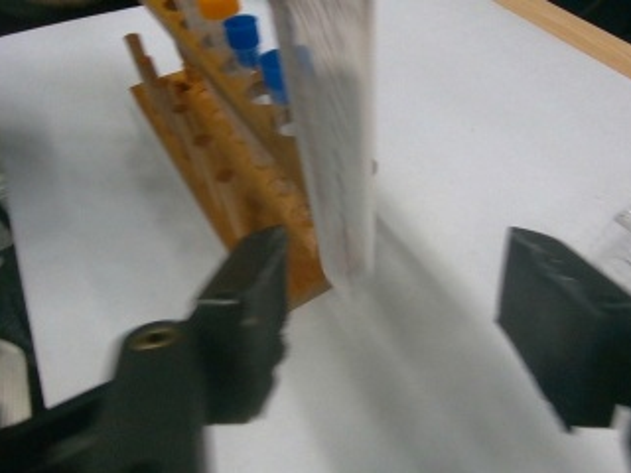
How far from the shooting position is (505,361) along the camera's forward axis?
0.718ft

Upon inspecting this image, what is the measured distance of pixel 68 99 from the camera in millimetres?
379

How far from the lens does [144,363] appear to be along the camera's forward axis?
6.4 cm

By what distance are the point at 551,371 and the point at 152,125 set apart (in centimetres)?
32.6

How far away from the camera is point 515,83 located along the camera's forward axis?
370mm

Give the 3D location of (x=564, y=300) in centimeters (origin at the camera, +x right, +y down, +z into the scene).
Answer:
(4.4, 1.1, 7.2)

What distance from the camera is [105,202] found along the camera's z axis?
30.4 centimetres

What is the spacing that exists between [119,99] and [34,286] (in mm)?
184

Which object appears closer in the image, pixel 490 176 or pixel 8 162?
pixel 490 176

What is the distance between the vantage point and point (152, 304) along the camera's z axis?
25.3cm

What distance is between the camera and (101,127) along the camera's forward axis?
35.4 centimetres

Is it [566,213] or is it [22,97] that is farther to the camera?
[22,97]

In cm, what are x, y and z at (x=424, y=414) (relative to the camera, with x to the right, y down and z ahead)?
(5.4, 8.8, 20.5)

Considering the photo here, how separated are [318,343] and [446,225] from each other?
0.379 ft

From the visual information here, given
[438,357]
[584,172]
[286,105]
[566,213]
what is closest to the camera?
[286,105]

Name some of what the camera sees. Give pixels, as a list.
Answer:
- wooden tube rack [221, 148]

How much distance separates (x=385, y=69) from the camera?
0.393 m

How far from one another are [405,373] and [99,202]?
0.232 metres
